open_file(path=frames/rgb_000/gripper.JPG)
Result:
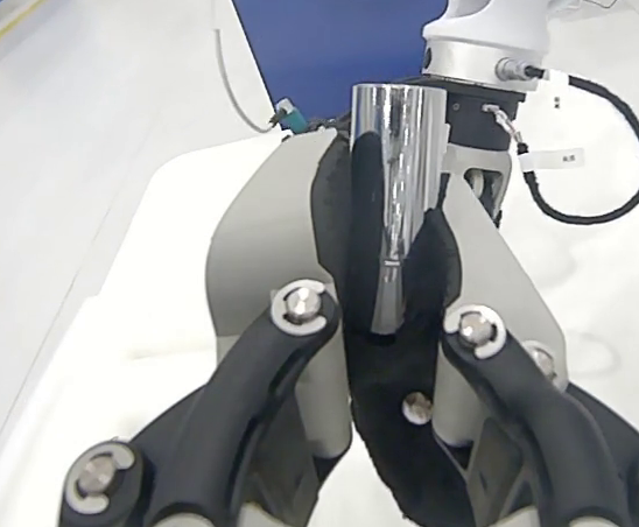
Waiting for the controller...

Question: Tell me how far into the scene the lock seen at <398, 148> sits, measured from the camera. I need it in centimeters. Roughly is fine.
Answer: 11 centimetres

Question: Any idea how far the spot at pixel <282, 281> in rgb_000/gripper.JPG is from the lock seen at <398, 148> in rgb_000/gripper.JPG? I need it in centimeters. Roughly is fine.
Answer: 3 centimetres

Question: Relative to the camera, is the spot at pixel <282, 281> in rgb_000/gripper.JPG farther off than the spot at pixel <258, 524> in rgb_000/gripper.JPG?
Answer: yes

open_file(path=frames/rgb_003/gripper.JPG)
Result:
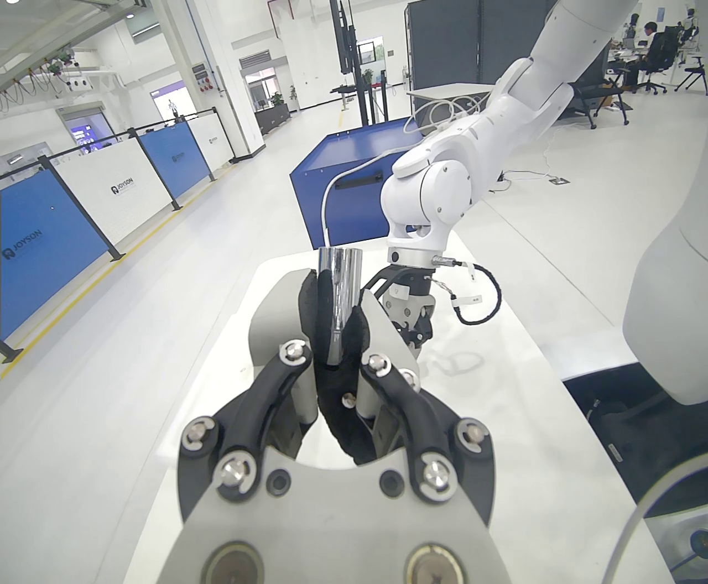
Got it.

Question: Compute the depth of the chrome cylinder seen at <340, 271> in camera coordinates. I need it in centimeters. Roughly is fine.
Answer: 11 centimetres

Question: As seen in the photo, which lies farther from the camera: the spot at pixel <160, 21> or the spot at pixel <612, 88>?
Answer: the spot at pixel <160, 21>

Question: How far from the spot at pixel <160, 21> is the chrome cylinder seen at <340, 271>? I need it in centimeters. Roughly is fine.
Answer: 649 centimetres

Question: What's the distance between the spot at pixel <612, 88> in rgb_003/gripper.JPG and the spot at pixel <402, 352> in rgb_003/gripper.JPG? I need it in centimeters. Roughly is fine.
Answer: 521 centimetres

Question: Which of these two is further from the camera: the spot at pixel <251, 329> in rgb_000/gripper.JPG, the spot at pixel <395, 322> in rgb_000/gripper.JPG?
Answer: the spot at pixel <395, 322> in rgb_000/gripper.JPG

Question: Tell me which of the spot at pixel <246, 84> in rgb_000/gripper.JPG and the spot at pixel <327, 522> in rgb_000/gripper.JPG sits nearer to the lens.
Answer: the spot at pixel <327, 522> in rgb_000/gripper.JPG

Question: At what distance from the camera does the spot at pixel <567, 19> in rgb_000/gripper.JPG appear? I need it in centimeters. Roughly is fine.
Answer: 203 centimetres

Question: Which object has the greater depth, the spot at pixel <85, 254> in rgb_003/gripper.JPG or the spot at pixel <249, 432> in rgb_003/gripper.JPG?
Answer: the spot at pixel <85, 254> in rgb_003/gripper.JPG

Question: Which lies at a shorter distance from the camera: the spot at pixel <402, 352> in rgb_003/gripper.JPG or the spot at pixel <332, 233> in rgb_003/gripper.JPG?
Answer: the spot at pixel <402, 352> in rgb_003/gripper.JPG

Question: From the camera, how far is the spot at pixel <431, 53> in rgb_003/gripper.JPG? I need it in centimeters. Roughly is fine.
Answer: 312 centimetres

